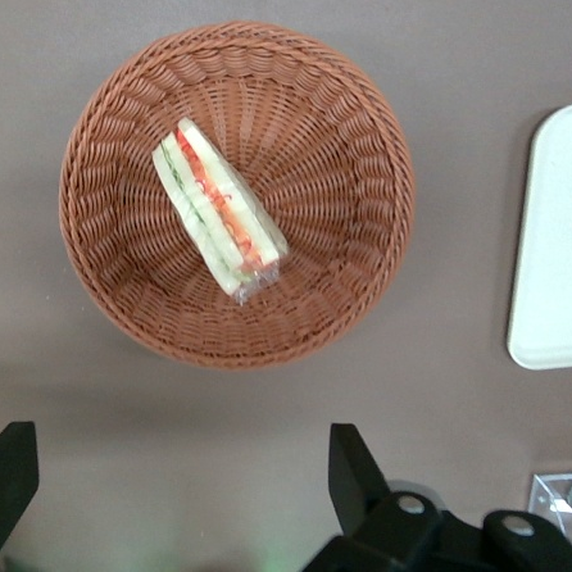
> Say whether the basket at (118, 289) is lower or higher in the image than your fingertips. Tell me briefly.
The basket at (118, 289) is higher in the image.
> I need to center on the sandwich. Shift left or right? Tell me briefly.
Pretty sure it's right.
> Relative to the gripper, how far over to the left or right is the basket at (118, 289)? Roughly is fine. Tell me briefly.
Something like 82 millimeters to the left.
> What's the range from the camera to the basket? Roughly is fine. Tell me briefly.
Maybe 451 millimeters.
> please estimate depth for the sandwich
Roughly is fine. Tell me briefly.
365 millimeters from the camera.
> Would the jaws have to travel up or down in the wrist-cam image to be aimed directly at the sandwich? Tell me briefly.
Move up in the image.
